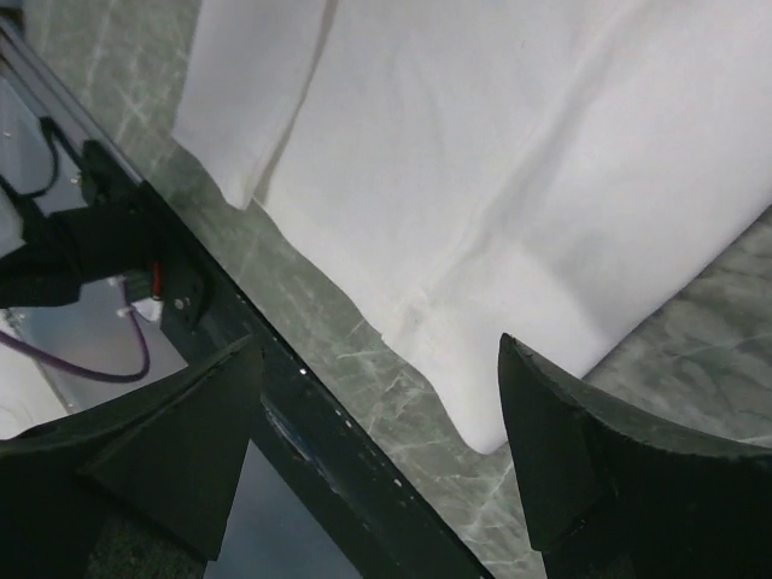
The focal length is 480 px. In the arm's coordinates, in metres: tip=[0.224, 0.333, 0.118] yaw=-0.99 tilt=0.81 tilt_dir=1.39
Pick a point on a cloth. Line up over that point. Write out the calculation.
Cloth: pixel (526, 169)
Going straight down, the gripper lands at: (518, 267)
Gap right in the image ≈ 0.001 m
Gap up in the image ≈ 0.046 m
Image right, in the arm's axes = (cos(yaw), sin(yaw)) = (cos(-0.99), sin(-0.99)) = (0.549, -0.836)
Image up, in the arm's axes = (-sin(yaw), cos(yaw)) = (0.836, 0.549)
Move = gap right × image right + gap up × image up = 0.001 × (0.549, -0.836) + 0.046 × (0.836, 0.549) = (0.039, 0.024) m
Goal = tip + move = (0.224, 0.333) + (0.039, 0.024) = (0.263, 0.357) m
Distance to move = √(0.039² + 0.024²) = 0.046 m
Lined up to begin with (within 0.02 m)? 0.046 ≥ 0.02, so no
